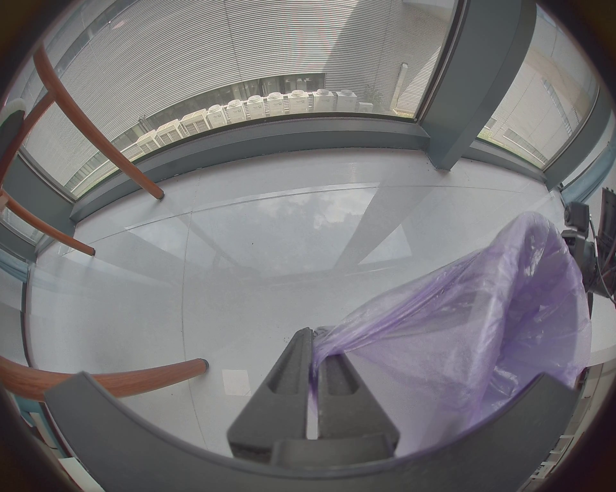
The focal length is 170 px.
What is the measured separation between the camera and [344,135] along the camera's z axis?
1.162ft

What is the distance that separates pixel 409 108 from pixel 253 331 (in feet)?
2.175

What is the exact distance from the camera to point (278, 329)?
0.250 meters

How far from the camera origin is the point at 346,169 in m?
0.360

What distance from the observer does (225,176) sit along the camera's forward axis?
357mm

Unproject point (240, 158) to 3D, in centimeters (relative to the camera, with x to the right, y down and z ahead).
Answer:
(-16.9, -22.1, 37.0)

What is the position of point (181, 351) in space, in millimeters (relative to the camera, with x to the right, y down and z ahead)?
(-231, 191, 229)

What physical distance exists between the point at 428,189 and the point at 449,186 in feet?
0.286

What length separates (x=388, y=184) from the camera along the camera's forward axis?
347 mm

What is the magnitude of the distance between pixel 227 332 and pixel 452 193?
23.53 inches

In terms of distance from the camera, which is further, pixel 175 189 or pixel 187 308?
pixel 175 189

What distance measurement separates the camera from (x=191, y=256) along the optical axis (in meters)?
0.291

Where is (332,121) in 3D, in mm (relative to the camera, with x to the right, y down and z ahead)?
(60, -313, 357)

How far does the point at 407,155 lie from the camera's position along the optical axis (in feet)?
1.264

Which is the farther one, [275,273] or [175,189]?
[175,189]

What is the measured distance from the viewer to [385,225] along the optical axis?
312mm

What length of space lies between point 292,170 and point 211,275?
0.908 feet

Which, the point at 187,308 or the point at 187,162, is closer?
the point at 187,308

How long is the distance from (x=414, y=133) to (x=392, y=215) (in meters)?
0.276

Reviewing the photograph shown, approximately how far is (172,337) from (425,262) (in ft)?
1.654

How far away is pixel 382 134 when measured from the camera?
352mm
